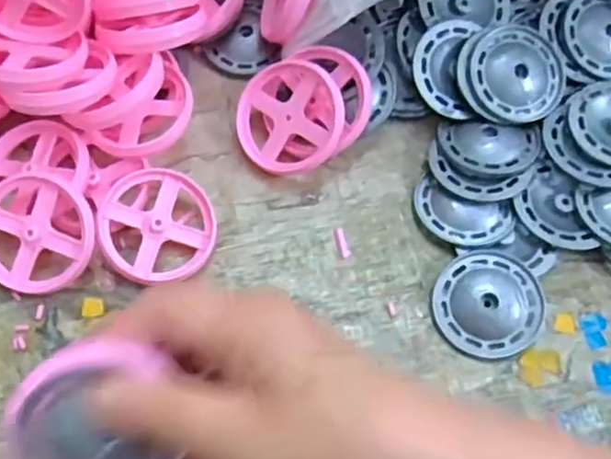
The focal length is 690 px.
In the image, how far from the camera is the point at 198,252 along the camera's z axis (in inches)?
14.99

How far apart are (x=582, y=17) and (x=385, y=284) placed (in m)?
0.207

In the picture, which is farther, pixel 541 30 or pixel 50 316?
pixel 541 30

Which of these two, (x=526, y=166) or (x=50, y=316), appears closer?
(x=50, y=316)

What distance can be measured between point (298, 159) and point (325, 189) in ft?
0.078

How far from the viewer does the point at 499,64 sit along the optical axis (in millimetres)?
419

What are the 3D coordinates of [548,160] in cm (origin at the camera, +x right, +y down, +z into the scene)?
(13.9, -4.0, 41.4)

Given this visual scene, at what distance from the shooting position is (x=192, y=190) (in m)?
0.389

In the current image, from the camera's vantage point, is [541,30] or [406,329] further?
[541,30]

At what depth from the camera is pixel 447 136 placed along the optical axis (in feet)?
1.376

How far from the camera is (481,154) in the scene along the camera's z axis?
1.358 ft

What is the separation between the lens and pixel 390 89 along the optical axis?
41.8cm

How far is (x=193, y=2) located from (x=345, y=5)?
3.54 inches

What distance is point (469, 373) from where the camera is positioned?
0.375 meters

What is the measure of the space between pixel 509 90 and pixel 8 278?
30.4cm

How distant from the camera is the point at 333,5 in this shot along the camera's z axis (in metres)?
0.391

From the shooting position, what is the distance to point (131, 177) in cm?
38.1

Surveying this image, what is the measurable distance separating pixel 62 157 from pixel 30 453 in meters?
0.203

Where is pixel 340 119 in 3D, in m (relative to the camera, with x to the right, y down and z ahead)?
(0.019, -0.062, 0.392)

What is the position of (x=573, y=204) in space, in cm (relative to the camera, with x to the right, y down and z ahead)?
(15.1, -1.4, 40.6)

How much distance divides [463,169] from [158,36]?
0.194m
